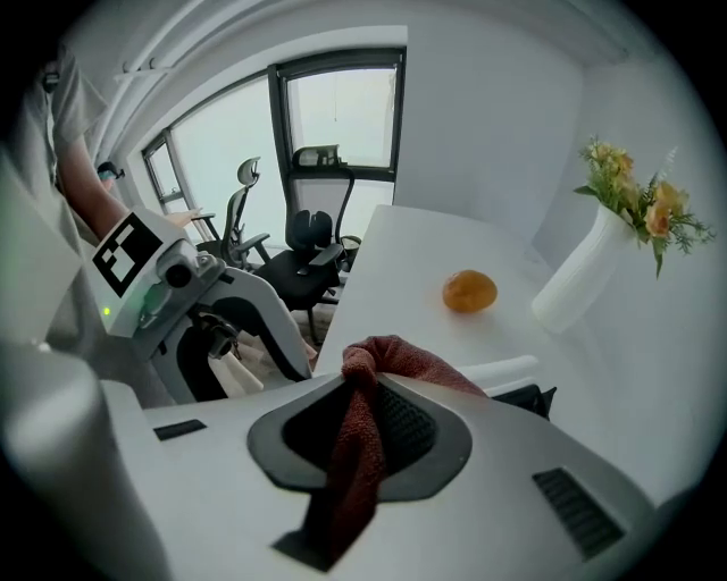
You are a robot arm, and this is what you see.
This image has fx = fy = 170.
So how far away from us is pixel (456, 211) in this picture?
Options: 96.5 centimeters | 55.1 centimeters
96.5 centimeters
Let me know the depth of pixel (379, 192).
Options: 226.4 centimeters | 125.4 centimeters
125.4 centimeters
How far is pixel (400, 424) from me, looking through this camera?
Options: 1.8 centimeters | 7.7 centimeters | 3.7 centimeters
7.7 centimeters
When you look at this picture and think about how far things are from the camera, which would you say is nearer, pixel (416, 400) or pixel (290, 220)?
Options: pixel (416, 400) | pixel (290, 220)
pixel (416, 400)
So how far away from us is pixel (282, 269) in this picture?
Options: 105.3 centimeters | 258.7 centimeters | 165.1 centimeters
105.3 centimeters
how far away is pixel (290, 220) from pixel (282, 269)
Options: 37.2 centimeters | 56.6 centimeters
37.2 centimeters
